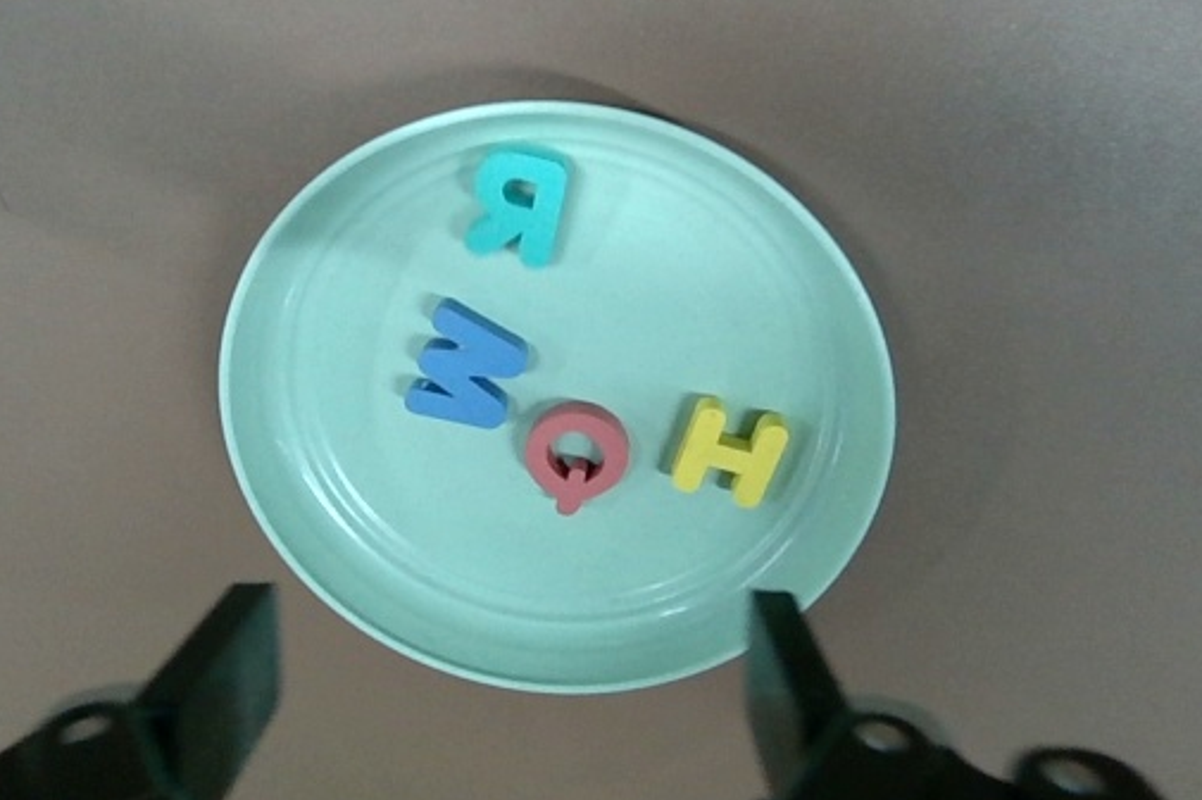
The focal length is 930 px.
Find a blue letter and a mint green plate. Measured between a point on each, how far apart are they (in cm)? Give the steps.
Blue letter: at (481, 353), depth ≈ 28.3 cm
Mint green plate: at (693, 282), depth ≈ 27.6 cm
Offset across the image ≈ 6.7 cm
Depth offset = 28.3 − 27.6 = 0.7 cm
Straight-line distance = √(offset across the image² + depth offset²) = √(6.7² + 0.7²) = 6.7 cm
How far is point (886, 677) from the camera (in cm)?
33.6
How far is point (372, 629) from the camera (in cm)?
30.6
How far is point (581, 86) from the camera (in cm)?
26.0
